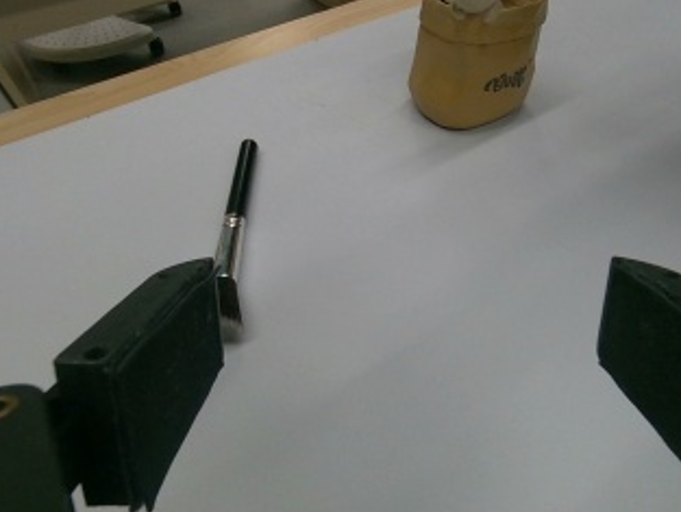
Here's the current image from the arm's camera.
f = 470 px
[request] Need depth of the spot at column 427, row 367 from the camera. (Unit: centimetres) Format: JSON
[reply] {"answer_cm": 20.9}
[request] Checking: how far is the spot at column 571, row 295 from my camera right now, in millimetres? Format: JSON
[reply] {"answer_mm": 226}
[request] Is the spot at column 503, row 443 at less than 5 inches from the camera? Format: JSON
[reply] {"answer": false}
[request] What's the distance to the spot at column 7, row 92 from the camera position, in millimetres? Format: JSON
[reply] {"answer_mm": 1218}
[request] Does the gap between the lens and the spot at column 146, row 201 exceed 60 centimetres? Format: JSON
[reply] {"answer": false}
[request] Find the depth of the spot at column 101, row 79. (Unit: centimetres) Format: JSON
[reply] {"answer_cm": 166.5}
